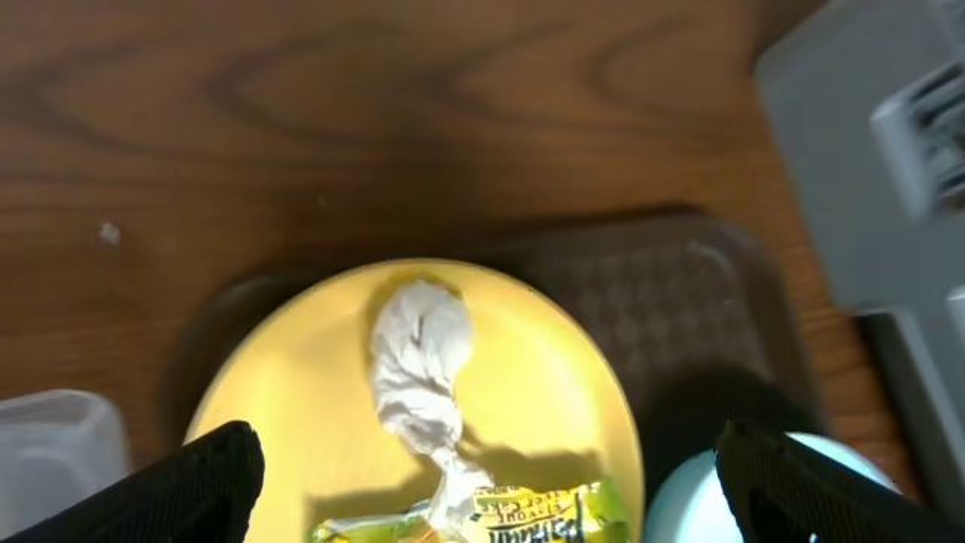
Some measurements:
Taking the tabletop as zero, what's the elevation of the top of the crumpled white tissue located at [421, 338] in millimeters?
roughly 33 millimetres
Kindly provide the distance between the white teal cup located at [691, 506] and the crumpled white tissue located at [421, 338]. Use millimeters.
roughly 124 millimetres
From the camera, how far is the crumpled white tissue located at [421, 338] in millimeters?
roughly 200 millimetres
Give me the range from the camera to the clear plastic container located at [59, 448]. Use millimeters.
roughly 191 millimetres
